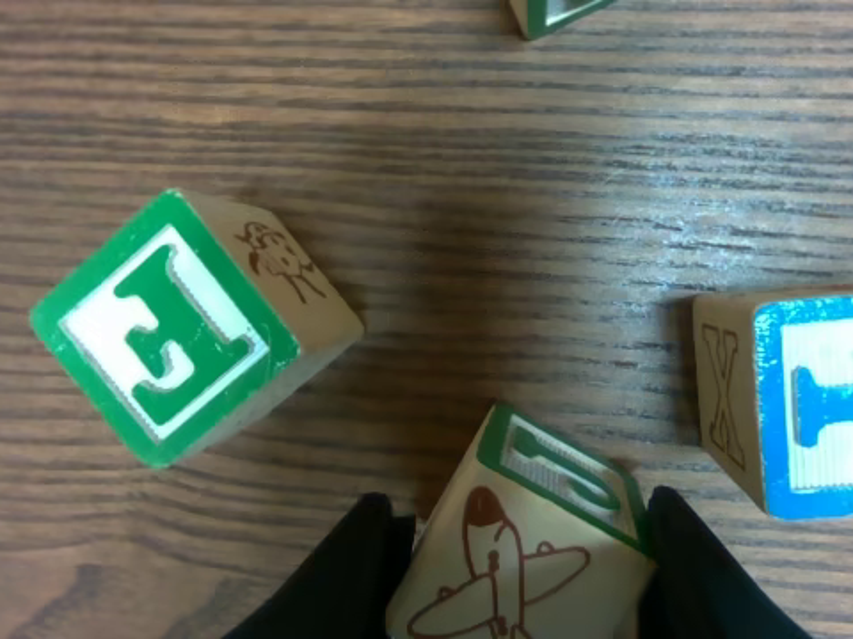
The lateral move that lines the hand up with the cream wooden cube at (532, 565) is 5 millimeters to the right.
